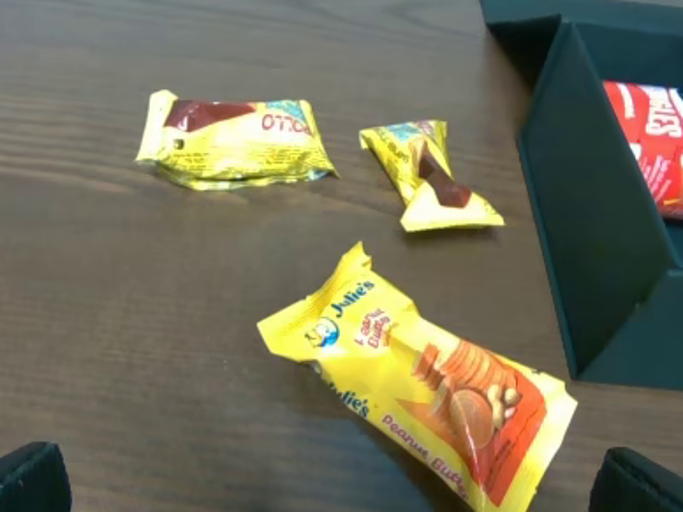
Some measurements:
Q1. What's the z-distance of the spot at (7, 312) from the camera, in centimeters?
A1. 25.0

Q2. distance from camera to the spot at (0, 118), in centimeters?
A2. 34.2

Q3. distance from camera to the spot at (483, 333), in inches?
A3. 10.6

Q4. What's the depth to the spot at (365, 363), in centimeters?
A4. 22.4

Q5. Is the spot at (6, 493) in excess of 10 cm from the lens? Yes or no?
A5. No

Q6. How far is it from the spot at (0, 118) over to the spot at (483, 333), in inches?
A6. 12.1

